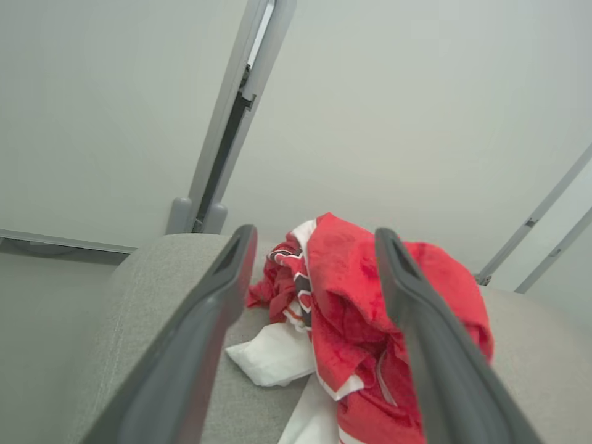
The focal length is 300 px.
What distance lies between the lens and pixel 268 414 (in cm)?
23.5

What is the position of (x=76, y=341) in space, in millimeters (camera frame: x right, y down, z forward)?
(-415, 227, 588)

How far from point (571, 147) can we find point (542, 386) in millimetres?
920

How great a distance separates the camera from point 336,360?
0.209 m

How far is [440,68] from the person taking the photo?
0.654m

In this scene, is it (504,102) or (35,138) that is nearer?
(35,138)

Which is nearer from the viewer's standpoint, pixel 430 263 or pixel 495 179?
pixel 430 263

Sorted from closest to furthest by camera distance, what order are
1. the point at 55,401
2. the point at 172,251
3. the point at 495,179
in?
the point at 172,251
the point at 55,401
the point at 495,179

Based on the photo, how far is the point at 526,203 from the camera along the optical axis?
1026mm

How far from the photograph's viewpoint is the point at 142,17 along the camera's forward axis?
0.492 m

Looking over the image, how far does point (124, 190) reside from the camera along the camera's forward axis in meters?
0.650

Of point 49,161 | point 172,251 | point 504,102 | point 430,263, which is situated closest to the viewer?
point 430,263

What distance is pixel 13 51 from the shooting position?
0.474 metres

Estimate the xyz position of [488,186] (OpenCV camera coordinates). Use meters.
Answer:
(0.619, -0.115, 0.925)

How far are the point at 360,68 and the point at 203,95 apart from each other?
0.322 metres

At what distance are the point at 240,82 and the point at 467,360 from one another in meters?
0.625

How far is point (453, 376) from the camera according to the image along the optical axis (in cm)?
5.9

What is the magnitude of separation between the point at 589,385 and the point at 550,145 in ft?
2.503

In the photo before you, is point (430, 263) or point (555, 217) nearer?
point (430, 263)

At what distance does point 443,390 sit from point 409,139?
0.777 meters

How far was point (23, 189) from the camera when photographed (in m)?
0.596

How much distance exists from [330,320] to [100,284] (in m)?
0.684

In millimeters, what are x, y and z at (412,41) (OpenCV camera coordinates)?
(243, -379, 607)
